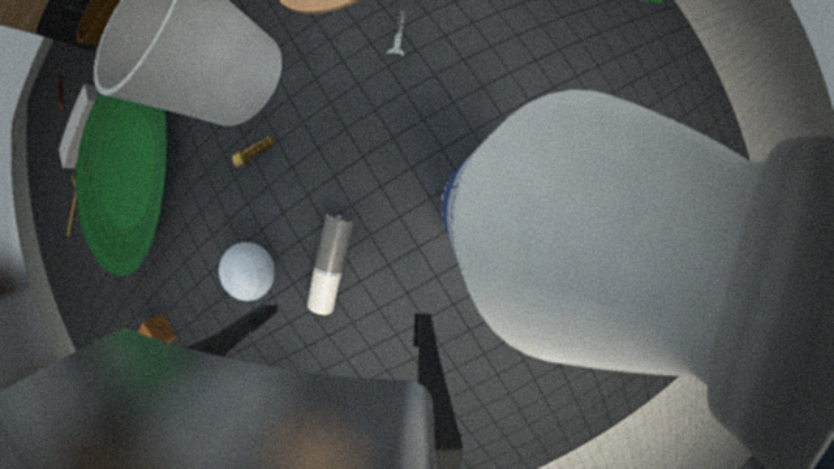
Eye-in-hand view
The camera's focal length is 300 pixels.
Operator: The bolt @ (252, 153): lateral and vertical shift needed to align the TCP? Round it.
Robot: 0.08 m to the left, 0.10 m up
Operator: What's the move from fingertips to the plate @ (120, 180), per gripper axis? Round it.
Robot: 0.27 m to the left, 0.09 m up, 0.05 m forward
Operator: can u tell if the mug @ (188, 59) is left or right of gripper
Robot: left
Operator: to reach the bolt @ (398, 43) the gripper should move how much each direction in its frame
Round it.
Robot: 0.03 m to the right, 0.17 m up, 0.03 m forward
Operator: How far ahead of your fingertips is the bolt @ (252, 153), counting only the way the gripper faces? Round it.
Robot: 0.04 m
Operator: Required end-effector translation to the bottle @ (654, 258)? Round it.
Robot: 0.07 m to the right, 0.06 m up, 0.13 m back
